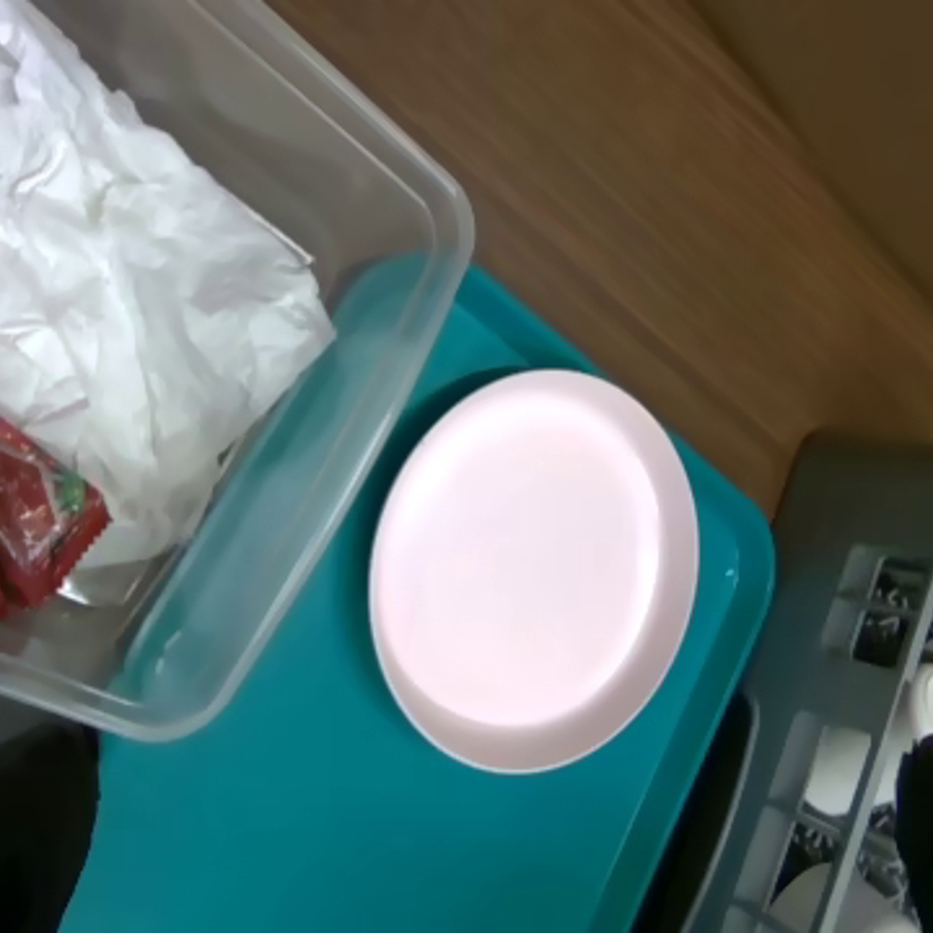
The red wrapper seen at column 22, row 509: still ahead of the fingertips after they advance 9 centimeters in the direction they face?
yes
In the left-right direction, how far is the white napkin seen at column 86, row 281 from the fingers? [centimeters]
left: 13.3 centimeters
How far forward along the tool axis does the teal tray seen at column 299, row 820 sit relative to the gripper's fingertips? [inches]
around 7.2 inches
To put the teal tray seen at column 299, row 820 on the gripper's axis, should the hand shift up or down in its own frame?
down
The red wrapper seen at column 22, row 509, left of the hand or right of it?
left
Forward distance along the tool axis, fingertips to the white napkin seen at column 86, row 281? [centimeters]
around 19.6 centimeters
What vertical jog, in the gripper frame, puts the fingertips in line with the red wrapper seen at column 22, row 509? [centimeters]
down: 5.1 centimeters
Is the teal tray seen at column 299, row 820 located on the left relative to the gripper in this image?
yes
